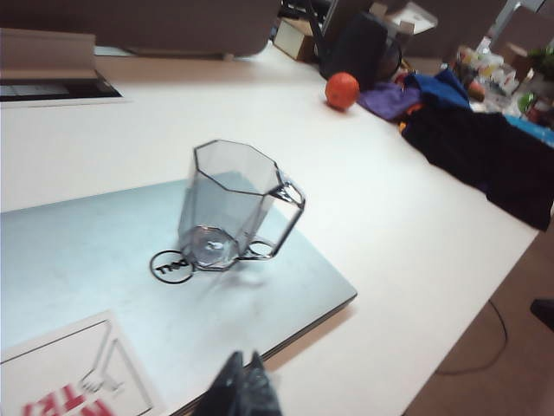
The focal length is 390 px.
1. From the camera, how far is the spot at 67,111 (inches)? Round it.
~21 in
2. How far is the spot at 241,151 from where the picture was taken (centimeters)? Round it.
~37 cm
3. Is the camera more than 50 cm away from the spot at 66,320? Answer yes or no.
no
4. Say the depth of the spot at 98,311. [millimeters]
~304 mm
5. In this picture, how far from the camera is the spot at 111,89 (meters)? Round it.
~0.61 m
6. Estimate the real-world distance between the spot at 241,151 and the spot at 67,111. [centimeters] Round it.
~31 cm
